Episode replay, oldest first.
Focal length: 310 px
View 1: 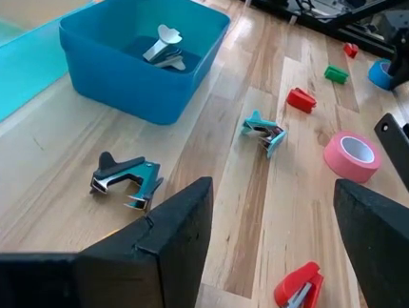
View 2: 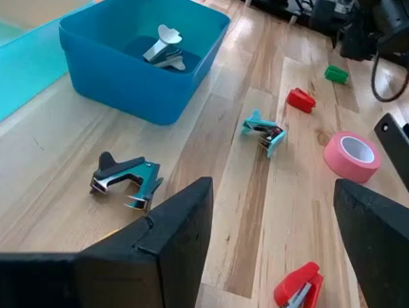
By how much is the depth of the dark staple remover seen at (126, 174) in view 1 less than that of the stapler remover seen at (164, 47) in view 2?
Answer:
13.7cm
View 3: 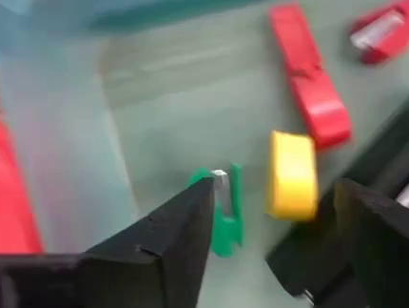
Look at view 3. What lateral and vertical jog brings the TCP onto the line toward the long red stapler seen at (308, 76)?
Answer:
1.9cm to the right, 3.5cm up
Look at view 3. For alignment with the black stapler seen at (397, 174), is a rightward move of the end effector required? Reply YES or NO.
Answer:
YES
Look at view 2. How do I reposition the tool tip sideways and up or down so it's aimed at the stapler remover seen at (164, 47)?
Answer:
11.1cm to the left, 3.8cm up
